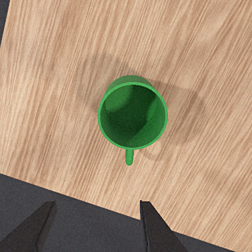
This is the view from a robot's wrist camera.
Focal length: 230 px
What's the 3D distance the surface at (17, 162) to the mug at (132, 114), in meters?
About 0.206 m apart.
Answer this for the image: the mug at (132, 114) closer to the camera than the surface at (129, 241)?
Yes.
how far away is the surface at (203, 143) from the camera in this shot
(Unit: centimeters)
That's 36.1 cm.
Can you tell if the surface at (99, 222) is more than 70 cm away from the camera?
Yes.
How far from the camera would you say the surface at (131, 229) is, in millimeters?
About 1243 mm.
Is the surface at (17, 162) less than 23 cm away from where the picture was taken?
No.
